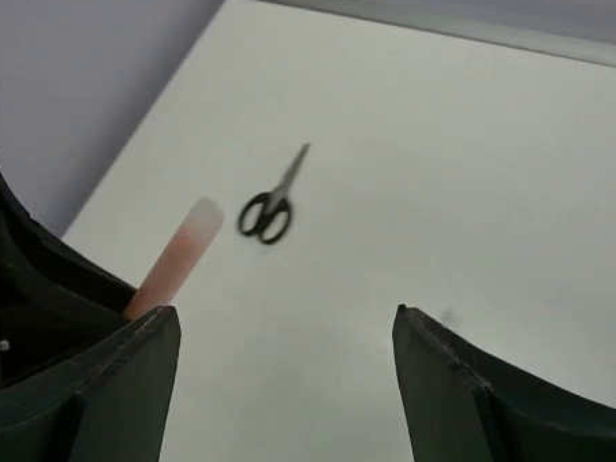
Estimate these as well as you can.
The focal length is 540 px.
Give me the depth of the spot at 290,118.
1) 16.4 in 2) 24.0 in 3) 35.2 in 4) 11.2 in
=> 2
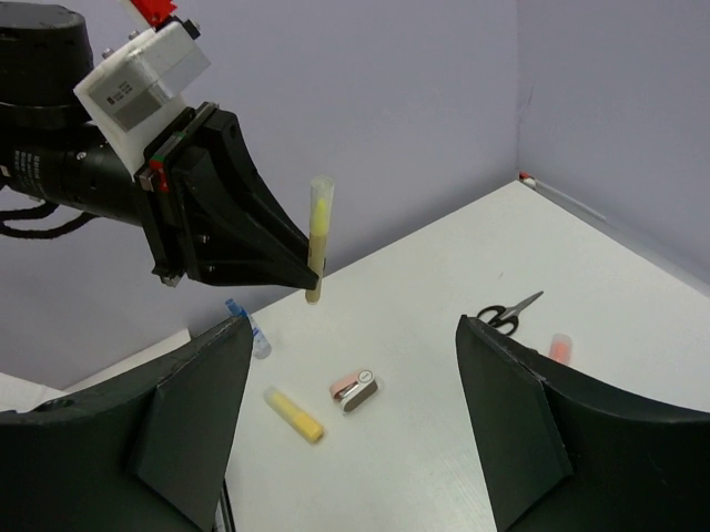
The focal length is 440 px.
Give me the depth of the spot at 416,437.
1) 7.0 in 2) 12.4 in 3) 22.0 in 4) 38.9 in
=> 3
